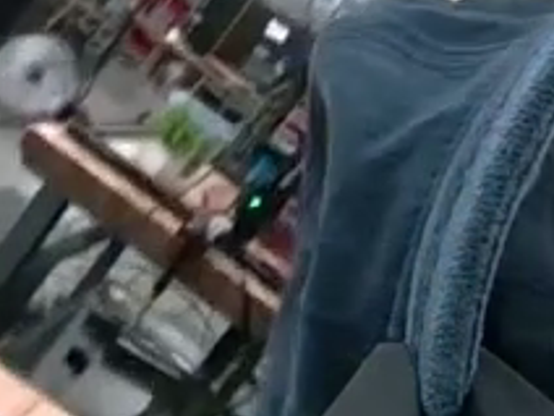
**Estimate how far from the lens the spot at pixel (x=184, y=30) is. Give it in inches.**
Close to 184.8 inches.

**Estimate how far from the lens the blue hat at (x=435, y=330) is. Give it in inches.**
Close to 3.6 inches.

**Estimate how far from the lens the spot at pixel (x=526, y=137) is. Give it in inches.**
Close to 3.7 inches.

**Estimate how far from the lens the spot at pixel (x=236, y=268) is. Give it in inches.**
Close to 62.4 inches.

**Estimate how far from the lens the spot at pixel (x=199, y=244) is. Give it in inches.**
Close to 62.4 inches.

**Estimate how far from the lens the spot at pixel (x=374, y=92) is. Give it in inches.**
Close to 5.1 inches.

